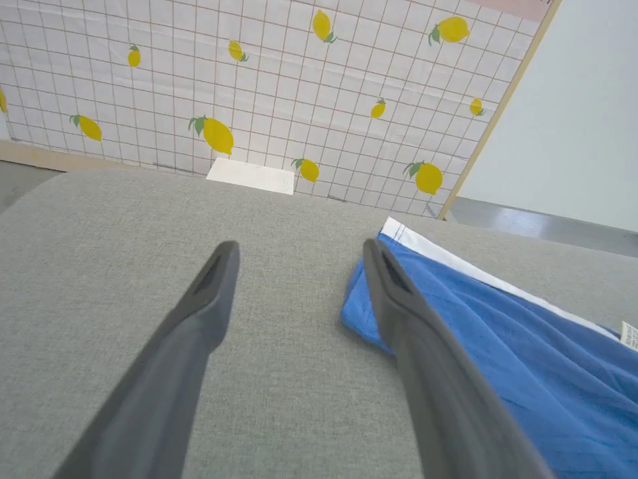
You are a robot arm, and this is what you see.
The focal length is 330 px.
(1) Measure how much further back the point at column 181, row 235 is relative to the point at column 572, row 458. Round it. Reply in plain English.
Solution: Roughly 0.09 meters.
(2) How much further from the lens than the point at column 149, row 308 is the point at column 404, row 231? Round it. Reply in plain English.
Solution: My estimate is 0.14 meters.
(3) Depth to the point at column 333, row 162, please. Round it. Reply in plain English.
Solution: Somewhere near 0.90 meters.
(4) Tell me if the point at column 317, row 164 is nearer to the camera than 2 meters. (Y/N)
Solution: Y
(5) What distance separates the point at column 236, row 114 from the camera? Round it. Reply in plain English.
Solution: 0.80 meters from the camera.
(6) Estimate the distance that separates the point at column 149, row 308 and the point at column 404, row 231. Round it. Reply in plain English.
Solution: roughly 0.26 meters
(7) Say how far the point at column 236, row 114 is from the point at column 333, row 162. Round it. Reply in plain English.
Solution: ~0.28 meters
